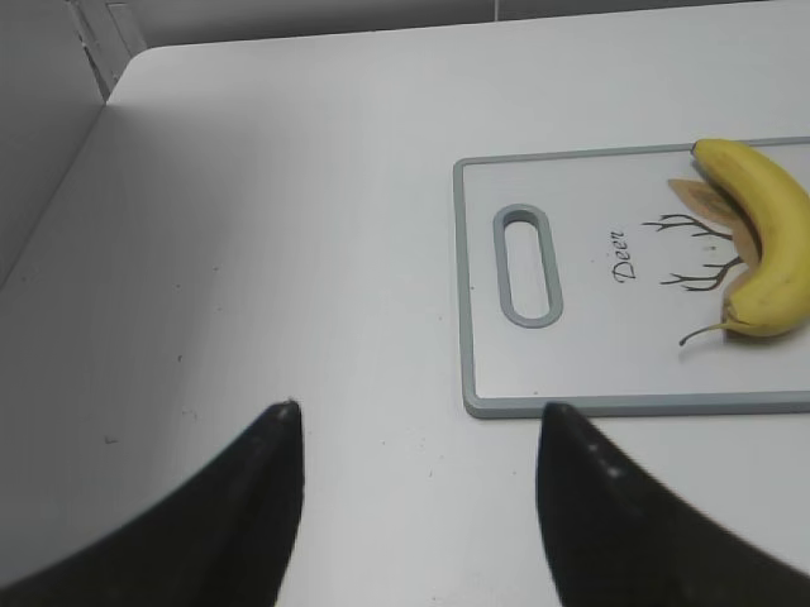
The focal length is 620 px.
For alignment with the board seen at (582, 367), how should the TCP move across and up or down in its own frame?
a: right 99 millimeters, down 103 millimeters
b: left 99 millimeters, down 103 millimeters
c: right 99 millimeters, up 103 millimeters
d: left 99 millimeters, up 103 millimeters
a
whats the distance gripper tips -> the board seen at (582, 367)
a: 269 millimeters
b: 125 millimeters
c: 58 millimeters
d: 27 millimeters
a
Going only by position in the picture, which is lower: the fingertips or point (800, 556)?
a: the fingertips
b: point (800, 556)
b
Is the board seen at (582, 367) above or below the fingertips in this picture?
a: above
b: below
a
